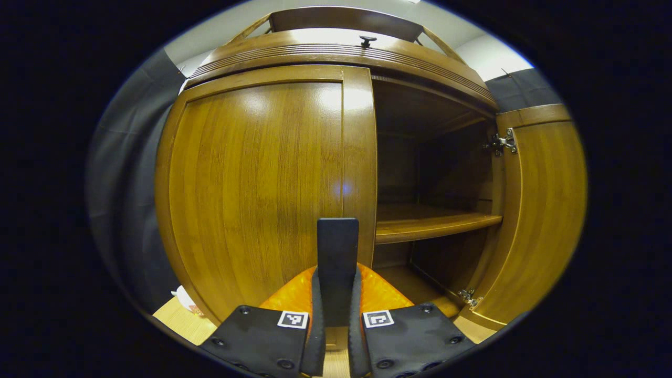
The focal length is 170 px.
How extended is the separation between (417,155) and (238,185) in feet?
1.693

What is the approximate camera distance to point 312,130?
0.496ft

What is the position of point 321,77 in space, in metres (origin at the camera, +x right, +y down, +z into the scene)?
(-0.014, -0.141, 0.143)

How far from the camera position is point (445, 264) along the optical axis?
0.331 m

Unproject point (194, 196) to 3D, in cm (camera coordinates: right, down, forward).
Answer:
(-15.9, 0.7, 14.2)

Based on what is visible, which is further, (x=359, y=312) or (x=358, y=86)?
(x=358, y=86)

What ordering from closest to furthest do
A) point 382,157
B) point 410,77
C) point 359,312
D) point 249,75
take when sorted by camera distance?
1. point 359,312
2. point 249,75
3. point 410,77
4. point 382,157

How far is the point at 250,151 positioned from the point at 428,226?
22.3 cm

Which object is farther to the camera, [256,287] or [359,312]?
[256,287]

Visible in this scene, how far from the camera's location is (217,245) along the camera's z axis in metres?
0.147

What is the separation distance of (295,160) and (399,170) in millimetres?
419

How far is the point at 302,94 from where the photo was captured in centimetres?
14.6

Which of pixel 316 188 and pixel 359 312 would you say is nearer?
pixel 359 312

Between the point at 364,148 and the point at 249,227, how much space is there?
0.473 feet

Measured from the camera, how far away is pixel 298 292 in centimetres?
9.2

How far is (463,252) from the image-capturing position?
10.85 inches

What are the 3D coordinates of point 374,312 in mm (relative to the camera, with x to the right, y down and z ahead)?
(21, 72, 64)

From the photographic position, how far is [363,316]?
0.201ft

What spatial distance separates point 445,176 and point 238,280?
48.3cm

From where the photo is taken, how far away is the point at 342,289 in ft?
0.326

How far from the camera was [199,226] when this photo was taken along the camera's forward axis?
0.144m

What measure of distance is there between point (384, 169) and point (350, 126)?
0.365 m

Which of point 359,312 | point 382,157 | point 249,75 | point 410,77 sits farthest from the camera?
point 382,157
